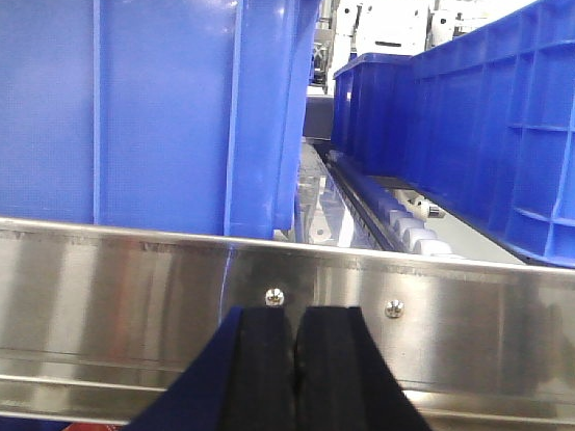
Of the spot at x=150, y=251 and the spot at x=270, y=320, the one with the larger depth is the spot at x=150, y=251.
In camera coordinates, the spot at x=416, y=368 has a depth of 26.4 centimeters.
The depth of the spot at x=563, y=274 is 26.5 centimeters.
